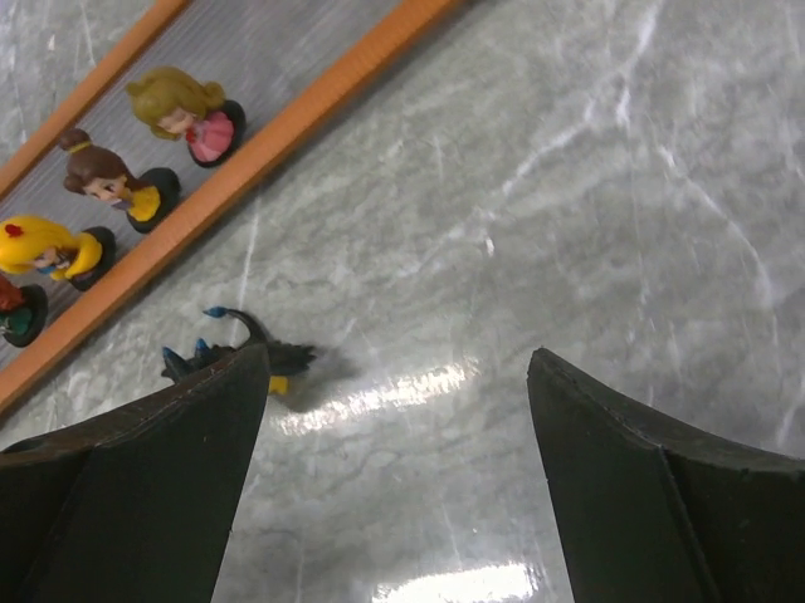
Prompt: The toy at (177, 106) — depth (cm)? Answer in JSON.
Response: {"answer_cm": 27.1}

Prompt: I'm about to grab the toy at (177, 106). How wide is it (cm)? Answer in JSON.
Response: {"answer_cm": 4.0}

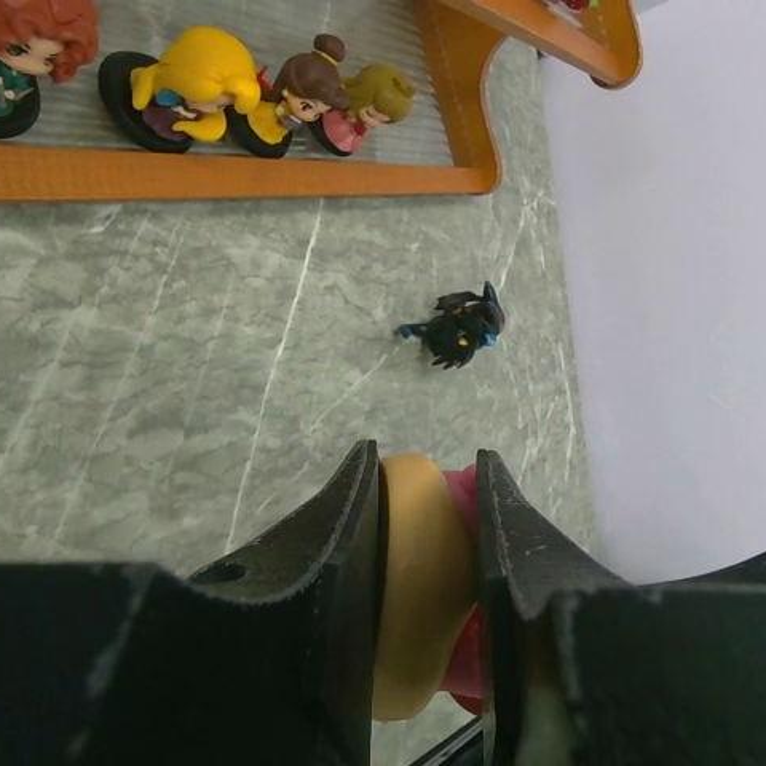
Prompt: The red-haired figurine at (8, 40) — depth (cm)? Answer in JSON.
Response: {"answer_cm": 19.6}

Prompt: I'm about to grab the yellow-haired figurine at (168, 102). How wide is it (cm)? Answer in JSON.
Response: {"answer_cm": 3.9}

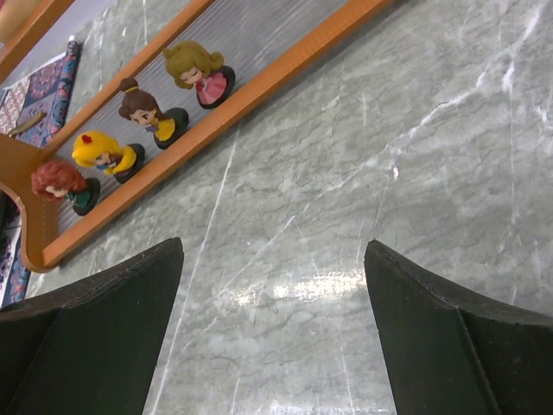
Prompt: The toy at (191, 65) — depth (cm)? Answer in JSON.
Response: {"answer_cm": 28.3}

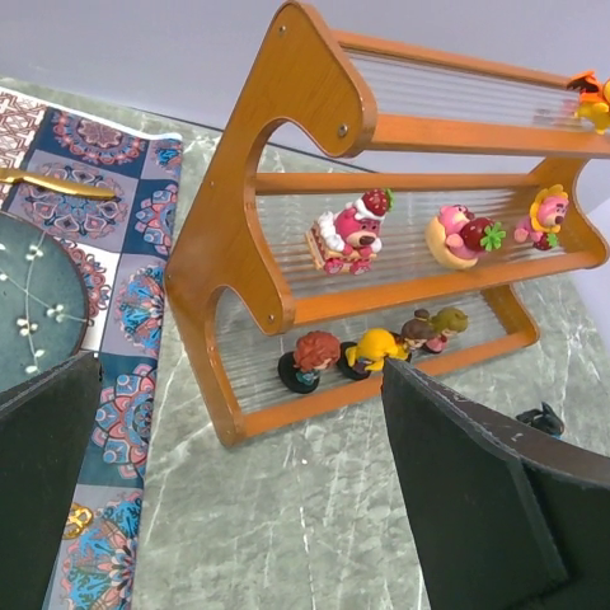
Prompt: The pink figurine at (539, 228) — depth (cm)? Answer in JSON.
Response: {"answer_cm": 53.5}

